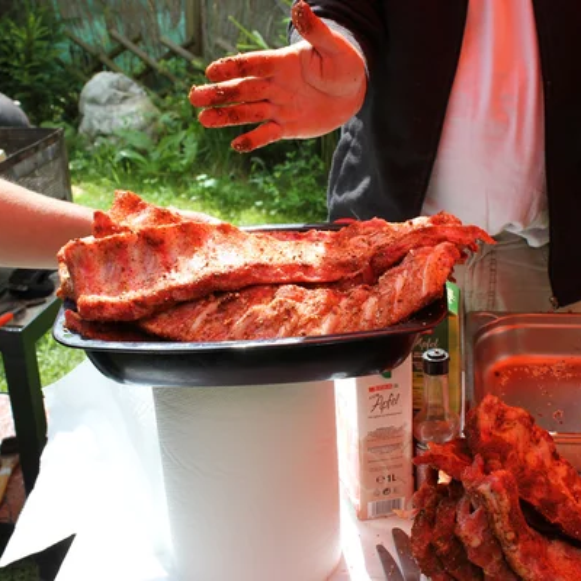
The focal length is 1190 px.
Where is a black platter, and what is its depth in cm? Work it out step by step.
Position in the image: (257, 352)
Edge pixels: (57, 340), (446, 314)
Span in pixels = √((446 - 57)² + (340 - 314)²) = 390 px
True span ≈ 33.7 cm
Distance from the camera = focal length · true span / span in pixels = 1190 · 33.7 / 390 = 102.8 cm
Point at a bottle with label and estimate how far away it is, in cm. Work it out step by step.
Position in the image: (435, 407)
Edge pixels: (419, 488), (440, 349)
Span in pixels = √((440 - 419)² + (488 - 349)²) = 141 px
True span ≈ 14.7 cm
Distance from the camera = focal length · true span / span in pixels = 1190 · 14.7 / 141 = 124.1 cm
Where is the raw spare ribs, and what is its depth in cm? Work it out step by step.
Position in the image: (253, 273)
Edge pixels: (61, 279), (491, 241)
Span in pixels = √((491 - 61)² + (279 - 241)²) = 432 px
True span ≈ 40.3 cm
Distance from the camera = focal length · true span / span in pixels = 1190 · 40.3 / 432 = 111.0 cm
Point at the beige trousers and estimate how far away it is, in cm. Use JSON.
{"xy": [510, 279], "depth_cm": 168.7}
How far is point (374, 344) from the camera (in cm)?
102.9
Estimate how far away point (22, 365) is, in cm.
178.9
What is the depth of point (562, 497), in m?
1.082
